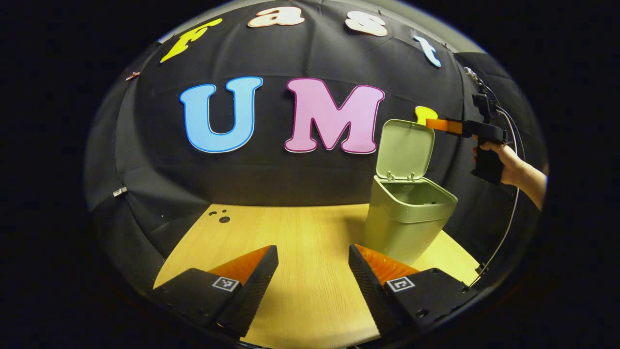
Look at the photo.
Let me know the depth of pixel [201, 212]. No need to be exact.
Approx. 64 cm
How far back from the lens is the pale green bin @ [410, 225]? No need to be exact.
Approx. 27 cm
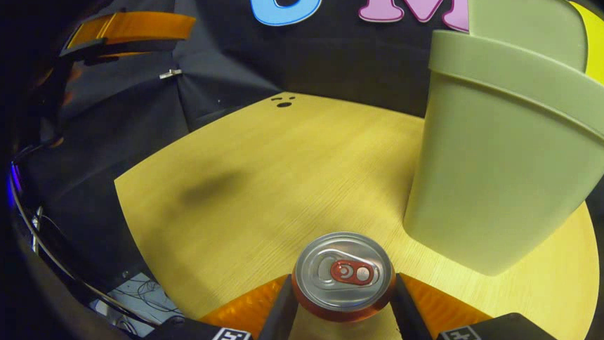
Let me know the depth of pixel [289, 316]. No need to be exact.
Approx. 10 cm
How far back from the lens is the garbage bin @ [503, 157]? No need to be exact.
Approx. 13 cm
